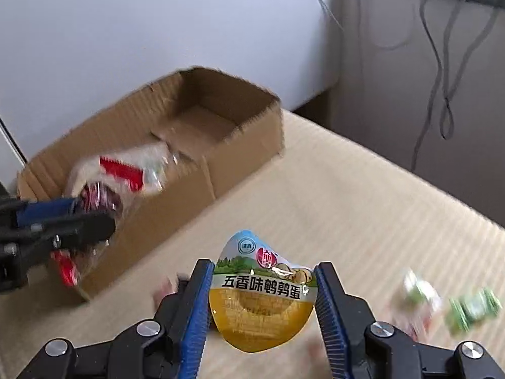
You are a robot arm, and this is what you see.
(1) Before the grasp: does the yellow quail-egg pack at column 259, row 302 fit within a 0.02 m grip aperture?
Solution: No.
